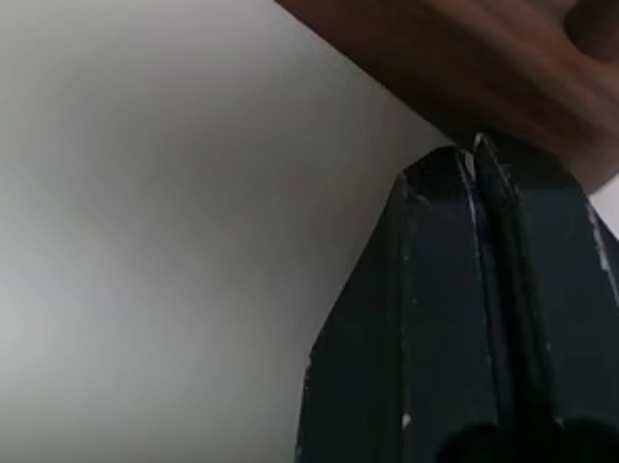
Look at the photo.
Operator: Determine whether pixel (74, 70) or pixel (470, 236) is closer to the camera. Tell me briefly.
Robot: Between pixel (74, 70) and pixel (470, 236), the one more in the foreground is pixel (470, 236).
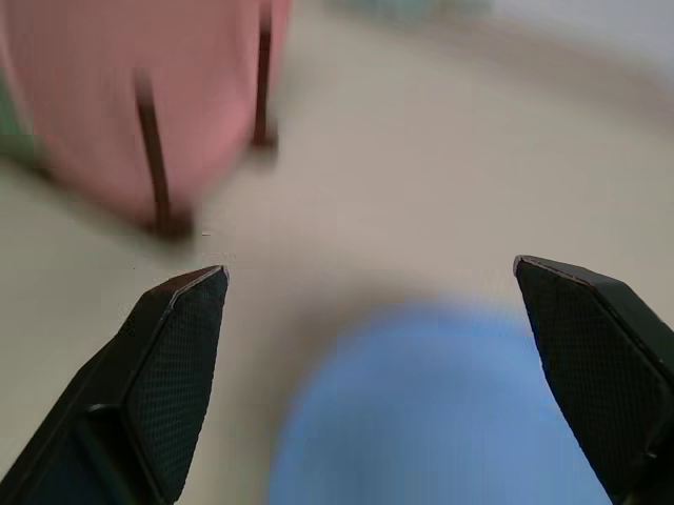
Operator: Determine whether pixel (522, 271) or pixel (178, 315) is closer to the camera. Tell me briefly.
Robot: Between pixel (522, 271) and pixel (178, 315), the one more in the foreground is pixel (178, 315).
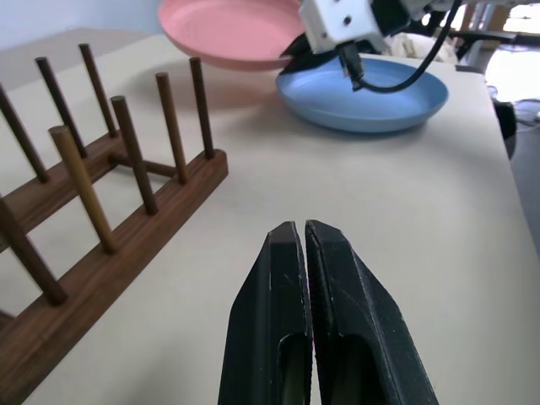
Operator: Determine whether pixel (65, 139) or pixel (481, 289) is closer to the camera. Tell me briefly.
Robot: Between pixel (65, 139) and pixel (481, 289), the one more in the foreground is pixel (65, 139).
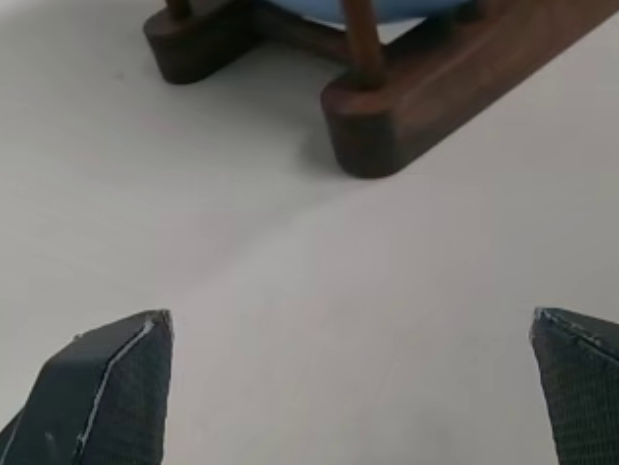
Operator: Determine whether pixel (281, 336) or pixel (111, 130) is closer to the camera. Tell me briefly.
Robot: Between pixel (281, 336) and pixel (111, 130), the one more in the foreground is pixel (281, 336).
